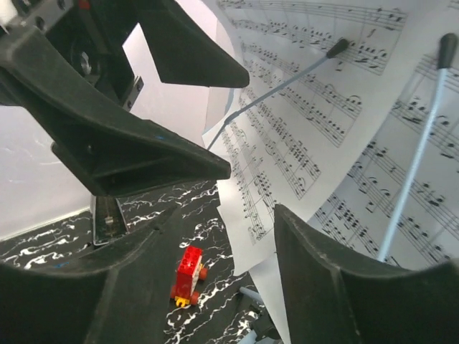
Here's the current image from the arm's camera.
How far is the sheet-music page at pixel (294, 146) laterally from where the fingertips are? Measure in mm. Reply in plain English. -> The lateral shift required before the jaws line up with the sheet-music page at pixel (294, 146) is 46 mm to the right.
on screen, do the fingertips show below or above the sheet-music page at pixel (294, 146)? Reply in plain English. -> In the shot, the fingertips are below the sheet-music page at pixel (294, 146).
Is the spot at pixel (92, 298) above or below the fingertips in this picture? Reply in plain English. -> In the picture, the spot at pixel (92, 298) is below the fingertips.
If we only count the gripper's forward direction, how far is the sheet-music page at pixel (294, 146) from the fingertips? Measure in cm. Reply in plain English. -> Measured along the approach axis, the fingertips are short of the sheet-music page at pixel (294, 146) by 6.1 cm.
